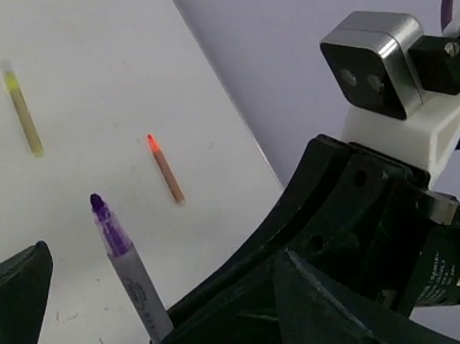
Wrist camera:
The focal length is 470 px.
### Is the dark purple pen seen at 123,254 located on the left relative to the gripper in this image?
yes

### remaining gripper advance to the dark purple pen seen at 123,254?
0.6 inches

